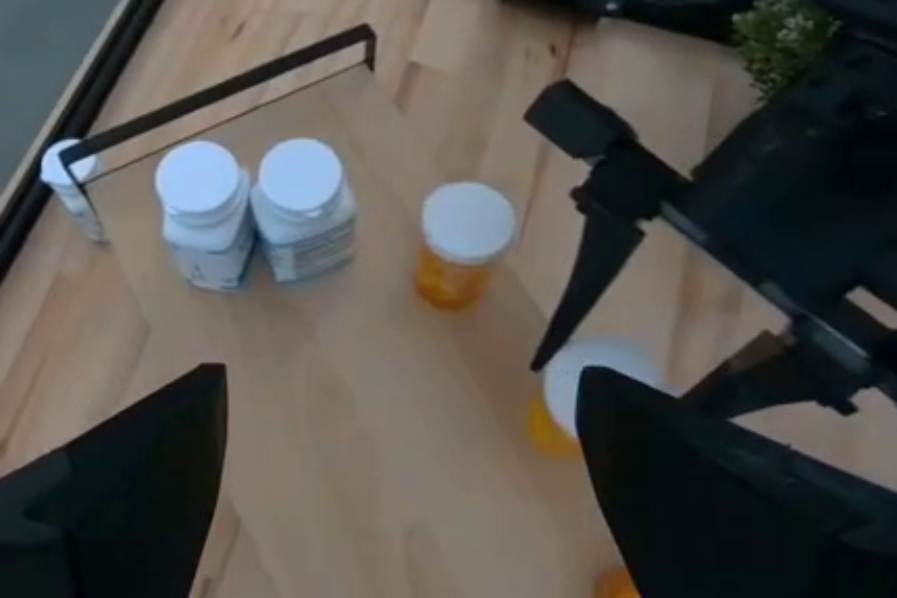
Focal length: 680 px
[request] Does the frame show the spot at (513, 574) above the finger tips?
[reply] No
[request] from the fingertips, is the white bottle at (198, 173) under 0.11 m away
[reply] No
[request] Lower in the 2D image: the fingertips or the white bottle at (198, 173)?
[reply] The fingertips
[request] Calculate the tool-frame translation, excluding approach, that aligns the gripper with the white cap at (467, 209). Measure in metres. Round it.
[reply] Right: 0.04 m, then down: 0.02 m
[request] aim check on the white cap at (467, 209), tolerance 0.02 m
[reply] No
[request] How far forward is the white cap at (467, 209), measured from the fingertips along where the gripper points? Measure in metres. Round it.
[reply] 0.22 m
